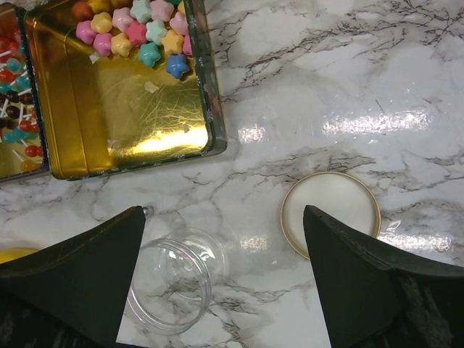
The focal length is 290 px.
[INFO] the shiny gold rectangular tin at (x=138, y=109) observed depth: 0.30 m
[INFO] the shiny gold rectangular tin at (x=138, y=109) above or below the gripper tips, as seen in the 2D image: above
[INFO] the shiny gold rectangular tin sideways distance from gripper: 0.09 m to the left
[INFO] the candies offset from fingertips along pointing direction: 0.21 m
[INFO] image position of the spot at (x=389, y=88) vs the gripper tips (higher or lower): higher
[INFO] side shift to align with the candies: 0.09 m to the left
